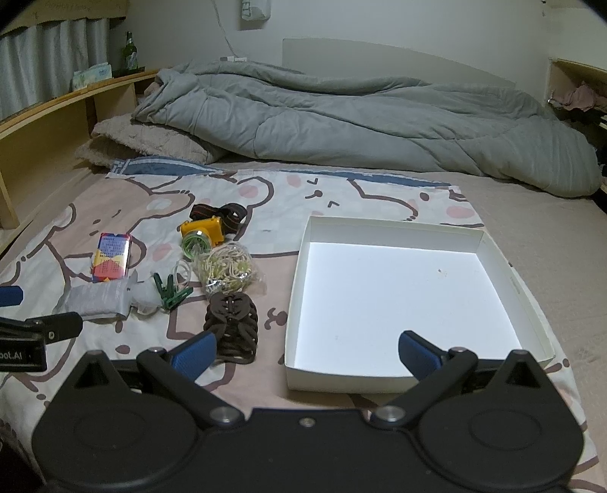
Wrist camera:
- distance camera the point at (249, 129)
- 0.746 m
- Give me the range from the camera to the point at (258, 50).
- 1.012 m
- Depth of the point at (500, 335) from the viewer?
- 0.316 m
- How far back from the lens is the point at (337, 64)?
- 1.029 m
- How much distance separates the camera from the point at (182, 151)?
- 0.713 m
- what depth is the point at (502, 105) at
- 0.855 m
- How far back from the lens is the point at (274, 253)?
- 0.452 m
